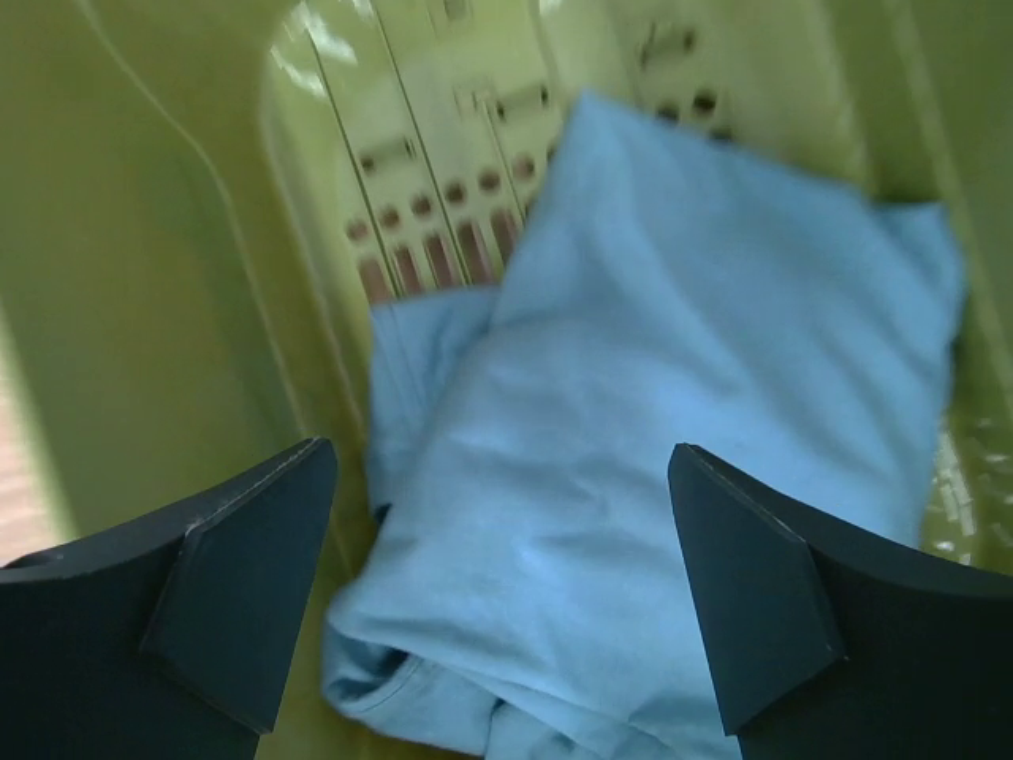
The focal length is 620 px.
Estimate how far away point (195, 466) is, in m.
0.183
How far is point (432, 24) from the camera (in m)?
0.263
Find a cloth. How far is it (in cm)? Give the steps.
Position in the image: (713, 296)
Edges: (373, 392), (923, 507)
Apparent span = sqrt((923 - 373)^2 + (507 - 392)^2) = 562 px
Real span: about 21.1 cm
Depth = focal length * real span / apparent span = 620 * 21.1 / 562 = 23.3 cm
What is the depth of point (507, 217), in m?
0.268
